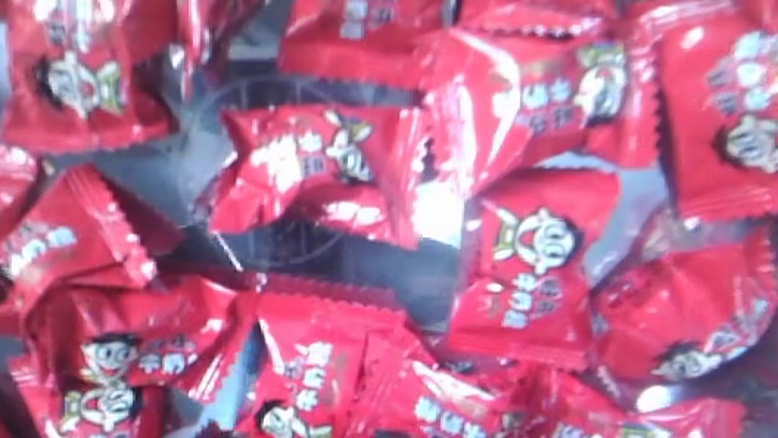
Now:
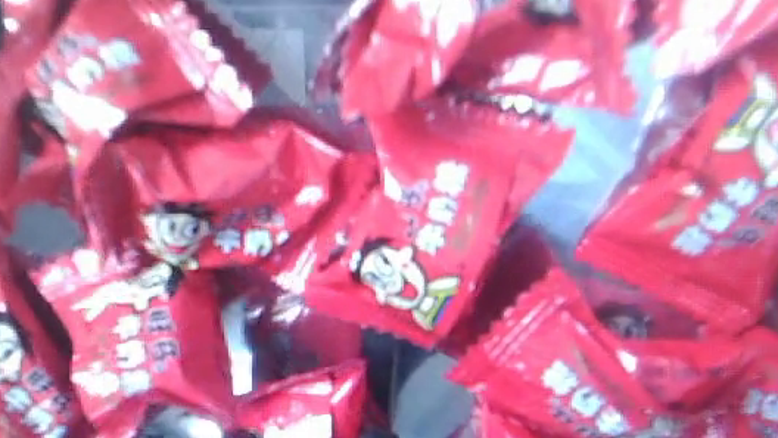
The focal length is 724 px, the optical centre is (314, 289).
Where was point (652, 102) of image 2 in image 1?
[455, 217]
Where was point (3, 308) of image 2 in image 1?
out of view
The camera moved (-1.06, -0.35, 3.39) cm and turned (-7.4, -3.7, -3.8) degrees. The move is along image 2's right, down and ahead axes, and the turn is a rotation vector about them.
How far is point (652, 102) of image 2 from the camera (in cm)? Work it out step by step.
Same point in image 1: (455, 217)
Lens distortion: small
Without the rotation = (455, 217) rotated by (7.4, 3.7, 3.8) degrees = (516, 131)
Parallax in x = 516 - 652 = -136 px
Pixels from centre = 516 - 314 = 202 px
Depth = (focal length * move right - pixels from centre * move ahead) / parallax = (724 * (-1.06) - 202 * 3.39) / (-136) = (-767.44 - 684.78) / (-136) = -1452.22 / (-136) = 10.7 cm
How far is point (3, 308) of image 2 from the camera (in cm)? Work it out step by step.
Same point in image 1: out of view, so can't triangulate
Estimated depth: about 12.2 cm
